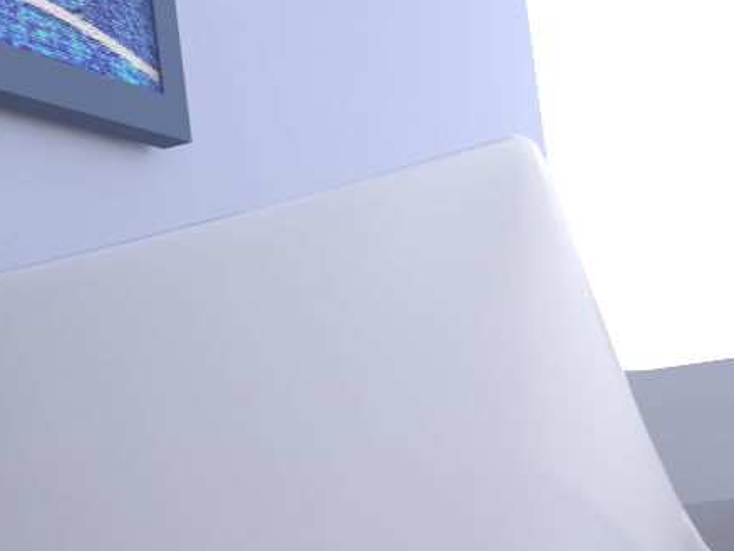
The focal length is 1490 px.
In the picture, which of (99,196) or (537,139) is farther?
(537,139)

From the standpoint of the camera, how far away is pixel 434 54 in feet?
11.0

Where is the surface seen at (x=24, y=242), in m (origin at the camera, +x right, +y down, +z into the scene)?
(-0.44, -0.04, 1.91)

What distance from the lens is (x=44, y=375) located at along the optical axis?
0.52 meters

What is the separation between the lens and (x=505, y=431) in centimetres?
50

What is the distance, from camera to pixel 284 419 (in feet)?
1.65

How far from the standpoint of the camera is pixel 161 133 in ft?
6.95

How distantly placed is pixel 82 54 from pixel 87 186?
0.60 feet

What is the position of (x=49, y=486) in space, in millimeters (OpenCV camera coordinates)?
(-112, 74, 521)

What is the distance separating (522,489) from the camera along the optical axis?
0.51m

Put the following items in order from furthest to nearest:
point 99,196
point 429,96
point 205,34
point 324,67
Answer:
point 429,96 → point 324,67 → point 205,34 → point 99,196

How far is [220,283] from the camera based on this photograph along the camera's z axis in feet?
1.65

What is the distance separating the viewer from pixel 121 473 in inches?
20.2

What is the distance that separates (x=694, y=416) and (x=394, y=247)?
27 cm

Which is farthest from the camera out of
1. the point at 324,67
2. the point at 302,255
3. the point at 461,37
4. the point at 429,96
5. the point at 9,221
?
the point at 461,37

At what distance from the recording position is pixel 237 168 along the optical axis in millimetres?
2448

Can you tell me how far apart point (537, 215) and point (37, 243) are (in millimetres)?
1511

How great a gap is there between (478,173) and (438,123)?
2823 mm

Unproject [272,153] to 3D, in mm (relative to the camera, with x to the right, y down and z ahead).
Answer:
(-161, -207, 2569)

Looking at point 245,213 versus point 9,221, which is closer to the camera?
point 245,213

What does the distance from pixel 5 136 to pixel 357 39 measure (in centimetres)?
119

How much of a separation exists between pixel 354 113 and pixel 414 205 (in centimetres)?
243

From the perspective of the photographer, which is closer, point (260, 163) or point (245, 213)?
point (245, 213)
